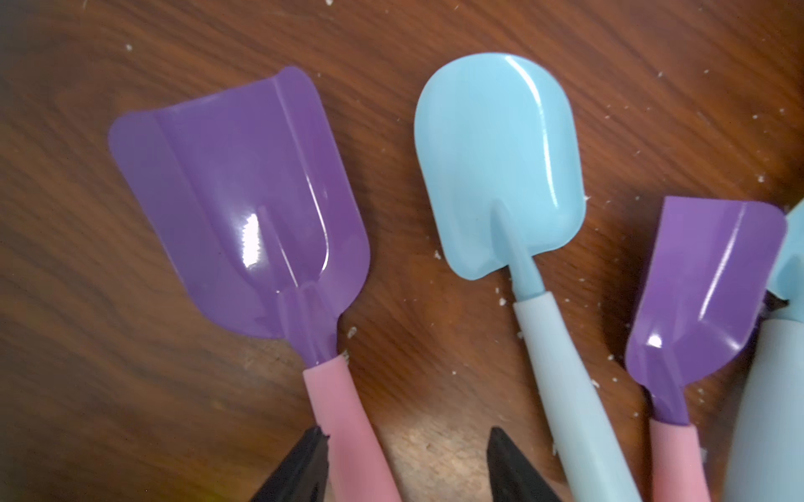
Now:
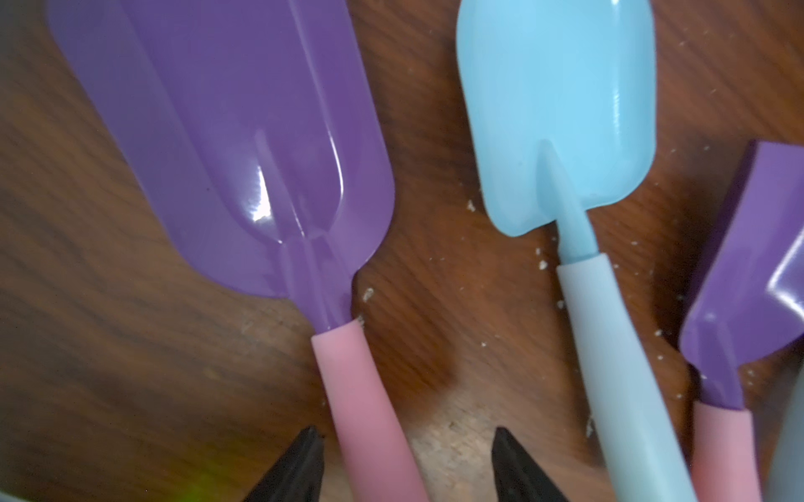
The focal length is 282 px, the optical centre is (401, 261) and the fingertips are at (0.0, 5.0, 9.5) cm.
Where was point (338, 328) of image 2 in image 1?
[326, 362]
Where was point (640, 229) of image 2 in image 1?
[586, 267]
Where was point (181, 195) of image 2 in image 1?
[198, 257]
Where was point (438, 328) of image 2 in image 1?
[413, 359]
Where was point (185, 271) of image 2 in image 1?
[199, 318]
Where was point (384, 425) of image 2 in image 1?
[366, 446]
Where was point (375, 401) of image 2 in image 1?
[359, 425]
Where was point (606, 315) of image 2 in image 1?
[555, 343]
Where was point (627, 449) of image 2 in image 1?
[580, 463]
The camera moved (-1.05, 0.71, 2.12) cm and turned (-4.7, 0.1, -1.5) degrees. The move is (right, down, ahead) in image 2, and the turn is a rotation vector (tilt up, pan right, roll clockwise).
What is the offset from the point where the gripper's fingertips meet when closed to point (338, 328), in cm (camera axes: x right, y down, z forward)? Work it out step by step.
In image 1: (326, 362)
Lens distortion: small
Corrected for the turn = (326, 362) rotated by (4.7, -0.1, 1.5) degrees = (325, 335)
Disparity in x = 325 − 338 = -13 px
Pixels from centre = 325 − 401 = -76 px
Depth = (focal length × move right − pixels from centre × move ahead) / disparity = (282 × (-1.05) − (-76) × 2.12) / (-13) = (-296.1 − (-161.12)) / (-13) = -134.98 / (-13) = 10.4 cm
Right of the camera ≈ -2.3 cm
Down from the camera ≈ 2.3 cm
Offset = (right, down, depth) − fingertips = (-2.3, 2.3, 10.4) − (0.0, 5.0, 9.5) = (-2.3, -2.7, 0.9) cm
Between the fingers? no
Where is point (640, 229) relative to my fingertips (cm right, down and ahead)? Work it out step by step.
In image 1: (586, 267)
Lens distortion: small
Corrected for the turn = (586, 267) rotated by (4.7, -0.1, 1.5) degrees = (586, 249)
Disparity in x = 586 − 640 = -54 px
Pixels from centre = 586 − 401 = 185 px
Depth = (focal length × move right − pixels from centre × move ahead) / disparity = (282 × (-1.05) − 185 × 2.12) / (-54) = (-296.1 − 392.2) / (-54) = -688.3 / (-54) = 12.7 cm
Right of the camera = (x − centre x) × depth / focal length = (640 − 401) × 12.7 / 282 = 10.8 cm
Down from the camera = (y − centre y) × depth / focal length = (229 − 261) × 12.7 / 282 = -1.4 cm
Offset = (right, down, depth) − fingertips = (10.8, -1.4, 12.7) − (0.0, 5.0, 9.5) = (10.8, -6.4, 3.2) cm
Between the fingers? no
